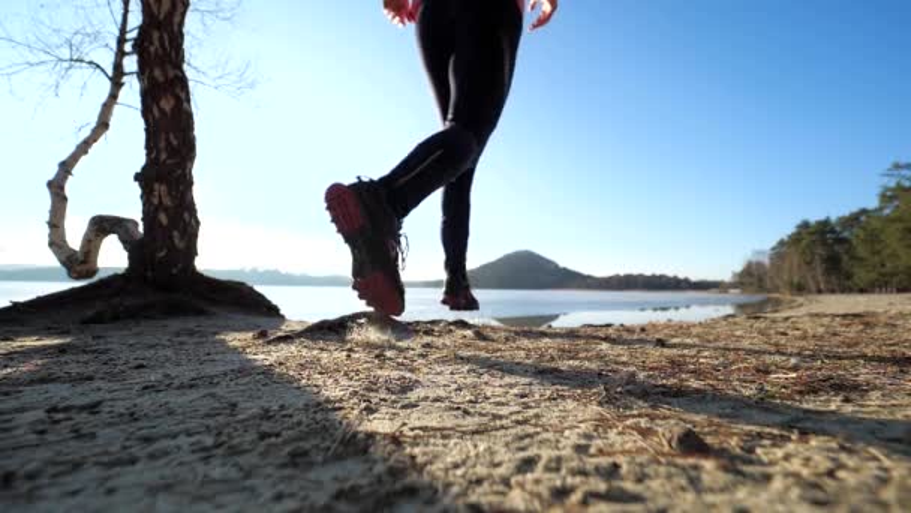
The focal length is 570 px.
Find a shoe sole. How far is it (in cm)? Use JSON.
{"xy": [355, 239], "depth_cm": 108.1}
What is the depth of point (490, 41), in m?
1.246
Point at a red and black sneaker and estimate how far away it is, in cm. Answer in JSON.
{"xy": [369, 242], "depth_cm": 107.9}
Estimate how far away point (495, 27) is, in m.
1.256
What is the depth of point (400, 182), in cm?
111.1
